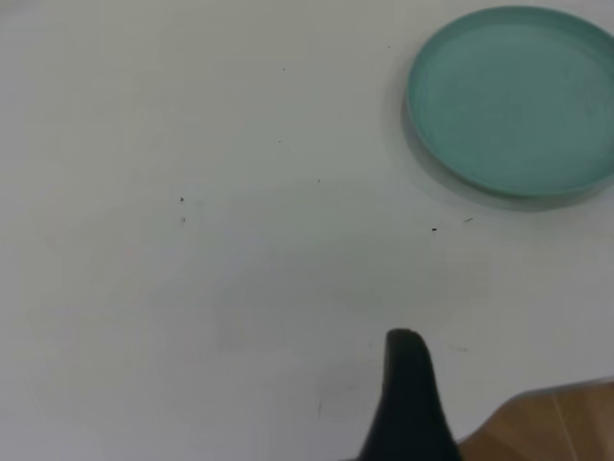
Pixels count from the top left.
Which of the two, the spot at pixel (44, 16) or the green plate at (517, 101), is further from the camera? spot at pixel (44, 16)
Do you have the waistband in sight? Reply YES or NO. NO
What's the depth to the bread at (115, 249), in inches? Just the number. Bread not found
